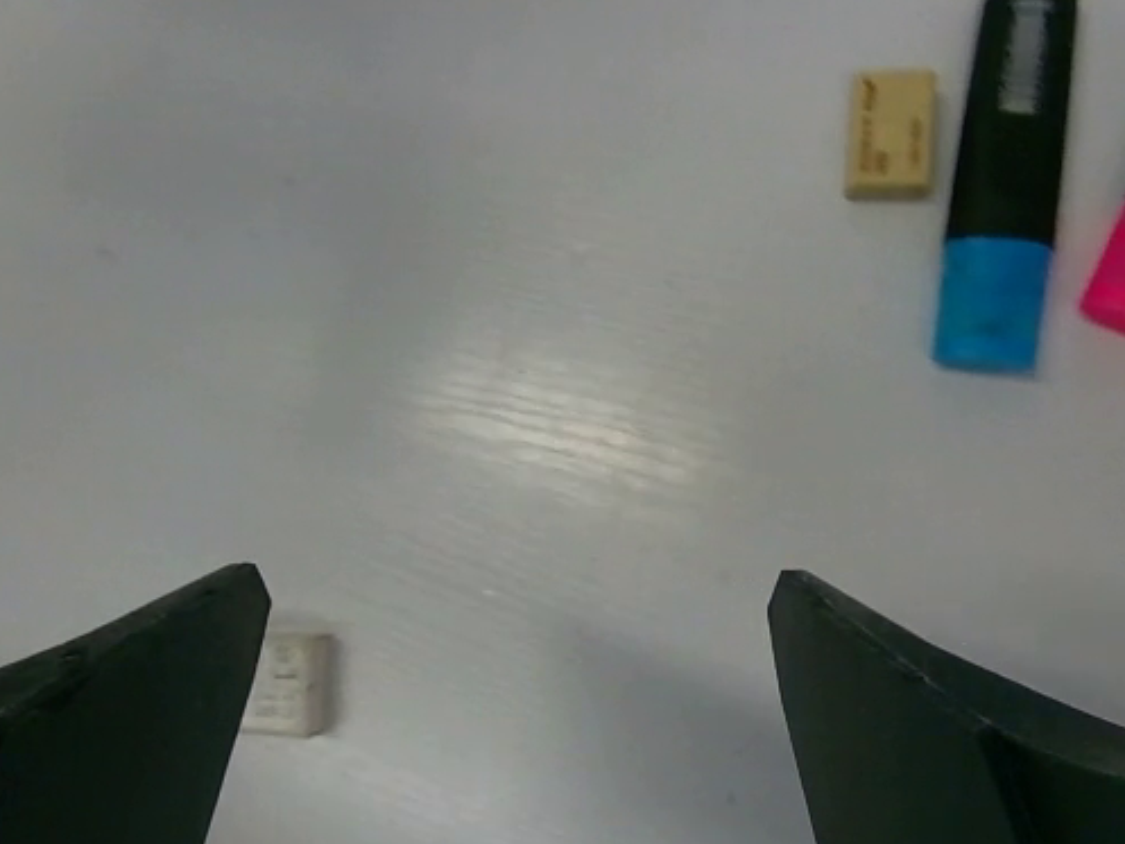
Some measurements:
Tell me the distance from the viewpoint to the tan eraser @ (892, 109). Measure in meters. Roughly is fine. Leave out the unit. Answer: 0.24
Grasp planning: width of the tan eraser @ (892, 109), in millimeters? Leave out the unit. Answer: 22
